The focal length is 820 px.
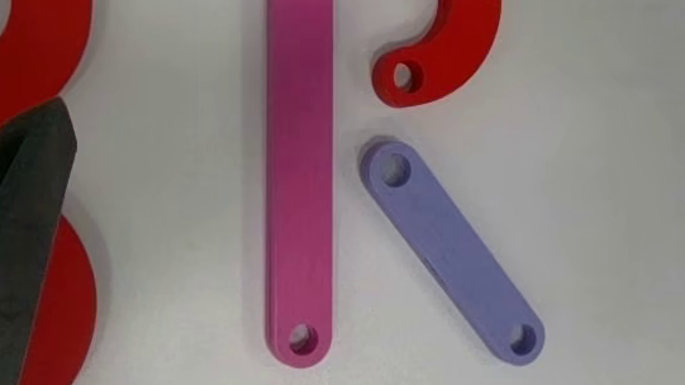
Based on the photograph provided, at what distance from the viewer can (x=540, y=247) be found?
0.274 meters

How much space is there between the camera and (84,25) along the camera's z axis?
0.691 feet

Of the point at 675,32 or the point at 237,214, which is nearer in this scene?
the point at 237,214

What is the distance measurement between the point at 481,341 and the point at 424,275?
0.030m

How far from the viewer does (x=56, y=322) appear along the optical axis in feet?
0.698

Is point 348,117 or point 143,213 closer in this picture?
point 143,213

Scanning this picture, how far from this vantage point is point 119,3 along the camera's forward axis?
0.221 metres

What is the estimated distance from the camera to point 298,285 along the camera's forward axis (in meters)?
0.236

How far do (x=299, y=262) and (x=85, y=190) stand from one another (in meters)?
0.063

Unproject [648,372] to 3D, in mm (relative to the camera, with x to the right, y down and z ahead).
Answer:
(109, 64, 293)

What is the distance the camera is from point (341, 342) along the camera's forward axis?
25.0 cm

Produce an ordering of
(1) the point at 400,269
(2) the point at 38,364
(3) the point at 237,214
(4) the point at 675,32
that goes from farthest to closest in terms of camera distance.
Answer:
(4) the point at 675,32, (1) the point at 400,269, (3) the point at 237,214, (2) the point at 38,364

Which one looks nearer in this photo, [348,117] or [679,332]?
[348,117]

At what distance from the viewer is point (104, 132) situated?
0.221 meters

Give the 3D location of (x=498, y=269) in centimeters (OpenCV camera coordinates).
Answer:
(4.9, 2.4, 26.0)

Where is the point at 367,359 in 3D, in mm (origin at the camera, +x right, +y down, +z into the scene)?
(8, 51, 253)

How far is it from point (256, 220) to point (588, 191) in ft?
0.384

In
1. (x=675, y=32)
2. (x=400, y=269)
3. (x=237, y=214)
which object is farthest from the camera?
(x=675, y=32)

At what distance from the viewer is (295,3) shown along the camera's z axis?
0.233 m

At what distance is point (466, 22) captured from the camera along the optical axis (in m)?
0.252

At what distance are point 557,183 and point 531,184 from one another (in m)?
0.011

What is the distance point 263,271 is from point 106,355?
1.94 inches

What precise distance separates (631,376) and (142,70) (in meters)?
0.196
